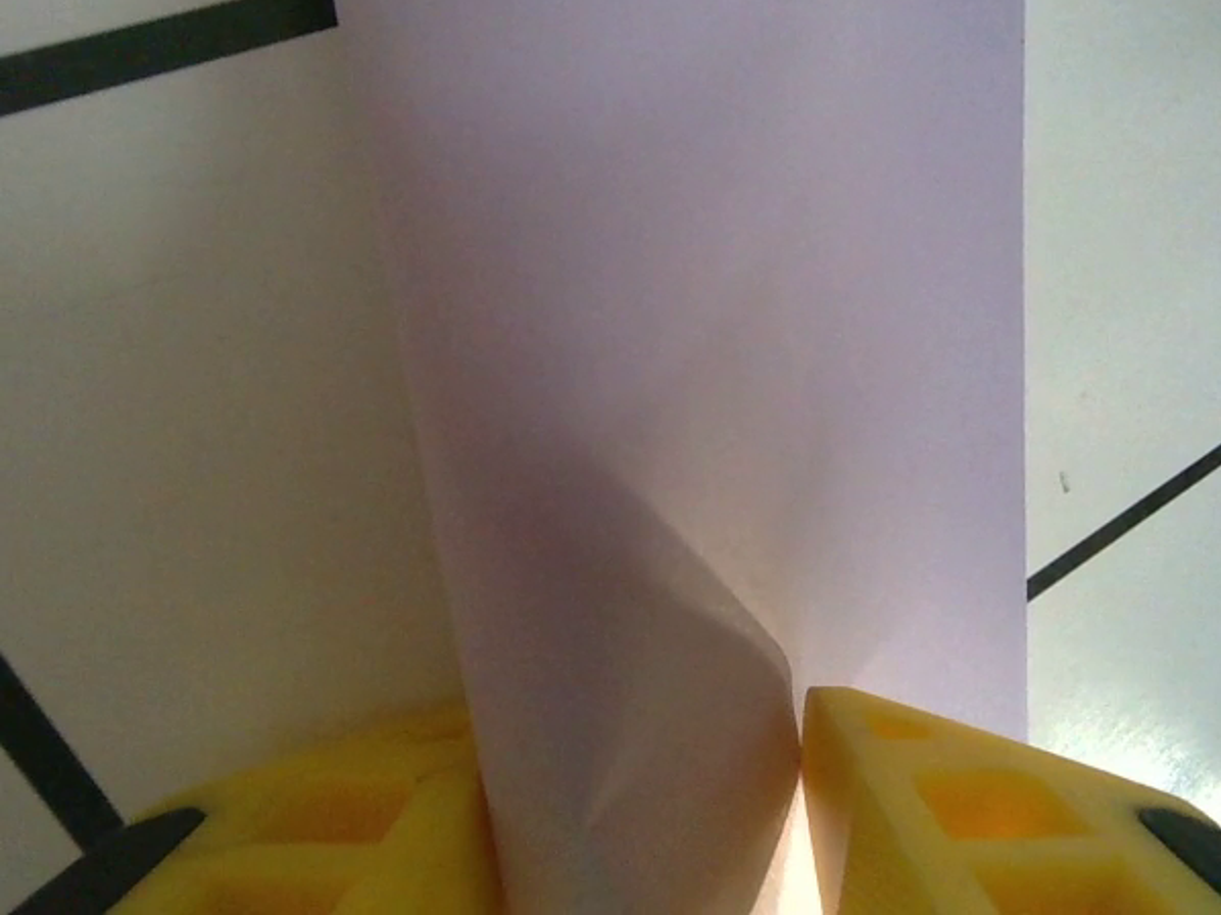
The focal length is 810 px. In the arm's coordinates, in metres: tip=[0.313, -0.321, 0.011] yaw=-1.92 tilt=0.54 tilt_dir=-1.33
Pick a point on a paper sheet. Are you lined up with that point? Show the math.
Paper sheet: at (701, 178)
Where the gripper would land: (661, 724)
Offset right in the picture: about 0.003 m
Offset up in the picture: about 0.061 m
Picture right, in the arm's axes = (cos(yaw), sin(yaw)) = (cos(-1.92), sin(-1.92)) = (-0.342, -0.940)
Picture up, in the arm's axes = (-sin(yaw), cos(yaw)) = (0.940, -0.342)
Move = offset right * picture right + offset up * picture up = 0.003 * (-0.342, -0.940) + 0.061 * (0.940, -0.342) = (0.056, -0.024) m
Goal = tip + move = (0.313, -0.321) + (0.056, -0.024) = (0.369, -0.345) m
Distance to move = sqrt(0.056^2 + (-0.024)^2) = 0.061 m
Lined up (within 0.02 m)? 0.061 >= 0.02, so no
